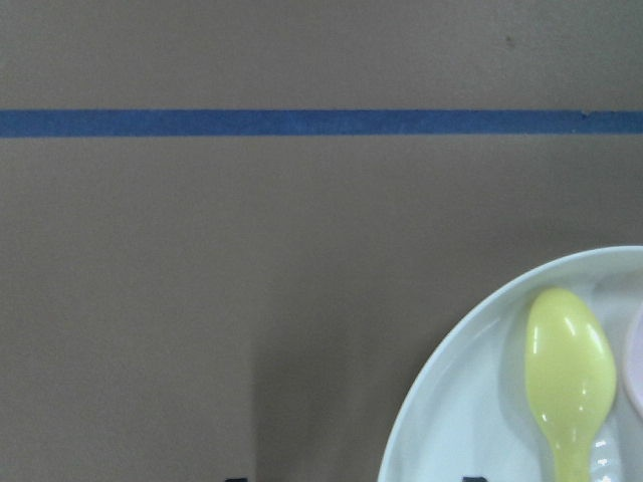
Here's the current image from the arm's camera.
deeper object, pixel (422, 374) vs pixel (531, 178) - pixel (531, 178)
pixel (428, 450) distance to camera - 15.9 centimeters
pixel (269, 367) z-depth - 16.2 centimeters
